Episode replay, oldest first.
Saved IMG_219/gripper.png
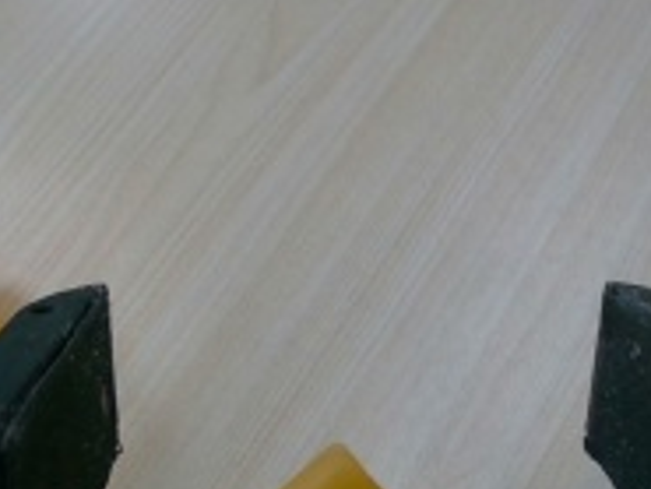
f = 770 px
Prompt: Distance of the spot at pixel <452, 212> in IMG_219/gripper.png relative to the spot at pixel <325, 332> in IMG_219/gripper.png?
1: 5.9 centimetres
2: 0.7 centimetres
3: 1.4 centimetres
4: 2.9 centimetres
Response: 1

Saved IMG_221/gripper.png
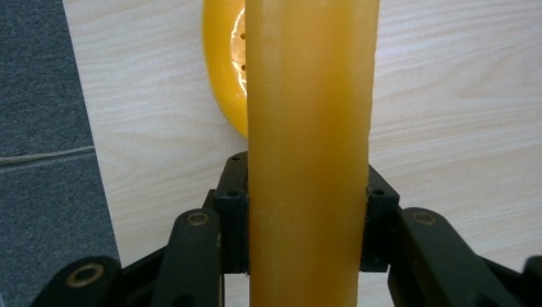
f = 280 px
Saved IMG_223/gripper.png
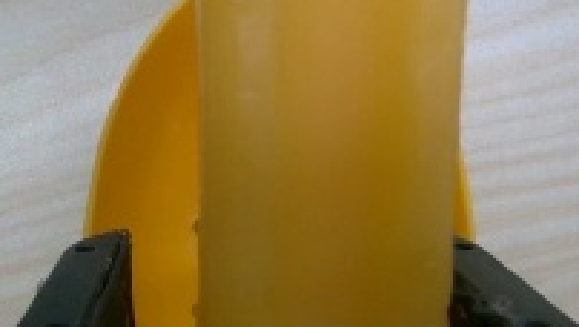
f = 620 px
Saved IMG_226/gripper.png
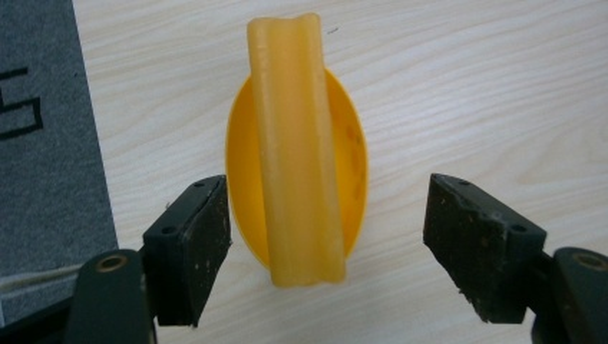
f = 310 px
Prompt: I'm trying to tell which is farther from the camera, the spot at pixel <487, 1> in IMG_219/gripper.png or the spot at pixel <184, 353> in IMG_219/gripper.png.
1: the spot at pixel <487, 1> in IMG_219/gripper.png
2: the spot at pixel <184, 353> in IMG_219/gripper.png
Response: 1

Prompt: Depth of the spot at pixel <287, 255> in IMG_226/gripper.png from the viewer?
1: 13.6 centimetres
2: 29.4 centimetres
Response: 1

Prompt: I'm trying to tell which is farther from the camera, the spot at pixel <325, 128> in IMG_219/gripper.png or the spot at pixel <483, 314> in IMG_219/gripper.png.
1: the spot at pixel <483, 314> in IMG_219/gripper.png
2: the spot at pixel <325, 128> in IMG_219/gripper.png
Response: 2

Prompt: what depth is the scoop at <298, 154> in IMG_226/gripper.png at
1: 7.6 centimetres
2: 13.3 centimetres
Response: 2

